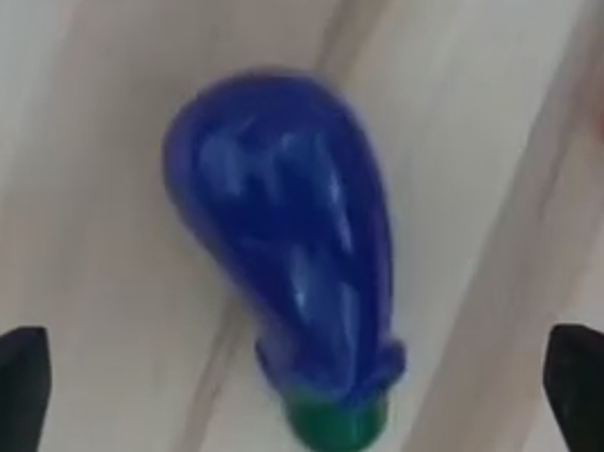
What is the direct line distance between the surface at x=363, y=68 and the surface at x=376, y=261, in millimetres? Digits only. 42
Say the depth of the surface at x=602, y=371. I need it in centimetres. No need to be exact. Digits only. 10
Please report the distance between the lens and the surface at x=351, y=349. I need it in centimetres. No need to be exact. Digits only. 13
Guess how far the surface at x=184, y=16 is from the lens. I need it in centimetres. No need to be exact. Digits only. 14
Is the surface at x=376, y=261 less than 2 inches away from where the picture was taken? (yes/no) No.
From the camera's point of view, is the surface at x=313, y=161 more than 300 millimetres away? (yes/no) No.
